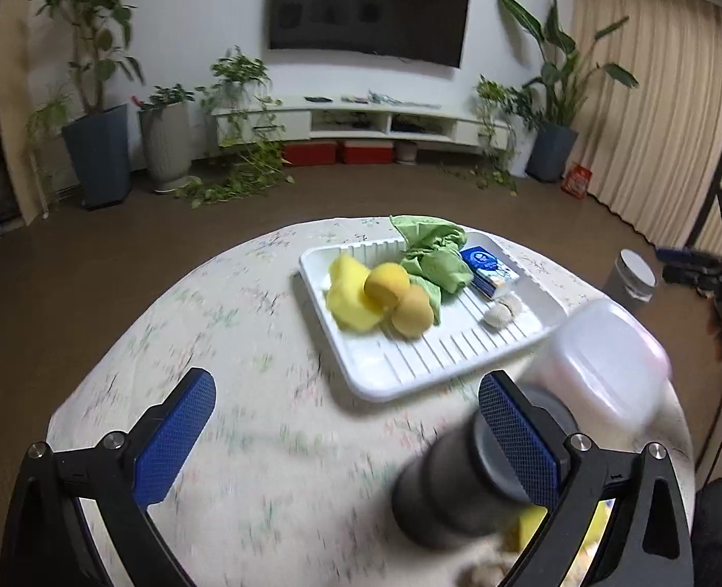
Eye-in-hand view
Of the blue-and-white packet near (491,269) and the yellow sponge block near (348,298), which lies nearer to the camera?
the yellow sponge block
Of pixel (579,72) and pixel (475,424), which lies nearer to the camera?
pixel (475,424)
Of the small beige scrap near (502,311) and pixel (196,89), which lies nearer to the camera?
the small beige scrap near (502,311)
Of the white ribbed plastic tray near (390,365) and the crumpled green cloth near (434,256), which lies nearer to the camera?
the white ribbed plastic tray
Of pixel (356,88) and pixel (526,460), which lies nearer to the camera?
pixel (526,460)
